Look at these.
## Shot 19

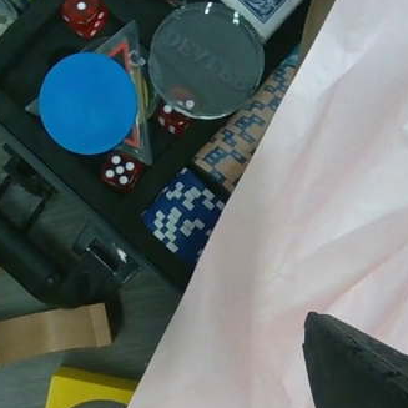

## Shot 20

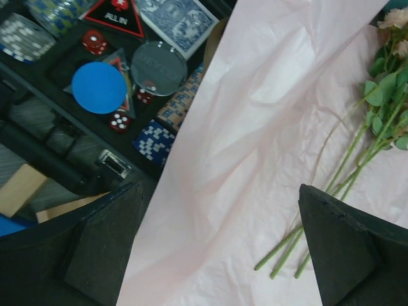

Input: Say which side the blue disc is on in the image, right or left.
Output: left
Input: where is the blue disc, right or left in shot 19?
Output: left
